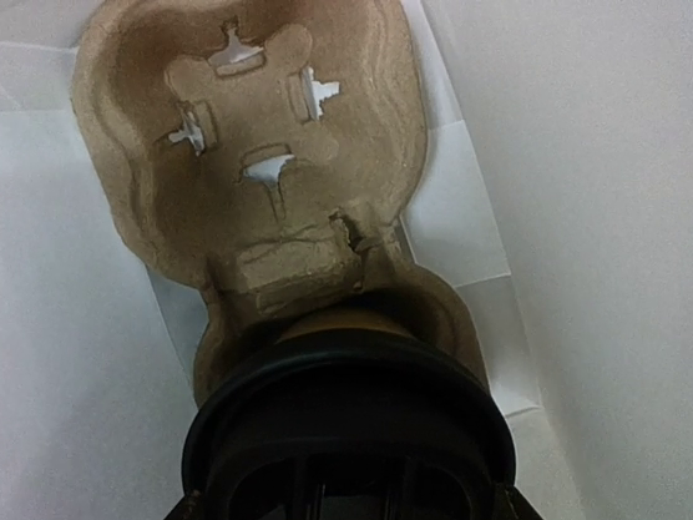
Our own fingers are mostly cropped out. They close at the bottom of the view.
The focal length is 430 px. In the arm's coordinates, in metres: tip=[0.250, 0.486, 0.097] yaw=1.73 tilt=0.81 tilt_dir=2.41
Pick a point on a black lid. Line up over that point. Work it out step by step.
Black lid: pixel (348, 485)
Going straight down, the gripper lands at: (349, 518)
Offset right in the image ≈ -0.004 m
Offset up in the image ≈ 0.012 m
Image right, in the arm's axes = (cos(yaw), sin(yaw)) = (cos(1.73), sin(1.73)) = (-0.159, 0.987)
Image up, in the arm's axes = (-sin(yaw), cos(yaw)) = (-0.987, -0.159)
Move = offset right × image right + offset up × image up = -0.004 × (-0.159, 0.987) + 0.012 × (-0.987, -0.159) = (-0.011, -0.006) m
New position = tip + move = (0.250, 0.486) + (-0.011, -0.006) = (0.239, 0.480) m
Distance to move = √((-0.011)² + (-0.006)²) = 0.013 m
Lined up before moving (within 0.02 m)? 0.013 < 0.02, so yes
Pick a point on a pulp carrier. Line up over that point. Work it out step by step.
Pulp carrier: pixel (249, 150)
Going straight down, the gripper lands at: (349, 518)
Offset right in the image ≈ -0.001 m
Offset up in the image ≈ 0.102 m
Image right, in the arm's axes = (cos(yaw), sin(yaw)) = (cos(1.73), sin(1.73)) = (-0.159, 0.987)
Image up, in the arm's axes = (-sin(yaw), cos(yaw)) = (-0.987, -0.159)
Move = offset right × image right + offset up × image up = -0.001 × (-0.159, 0.987) + 0.102 × (-0.987, -0.159) = (-0.101, -0.017) m
New position = tip + move = (0.250, 0.486) + (-0.101, -0.017) = (0.149, 0.469) m
Distance to move = √((-0.101)² + (-0.017)²) = 0.102 m
Lined up before moving (within 0.02 m)? 0.102 ≥ 0.02, so no
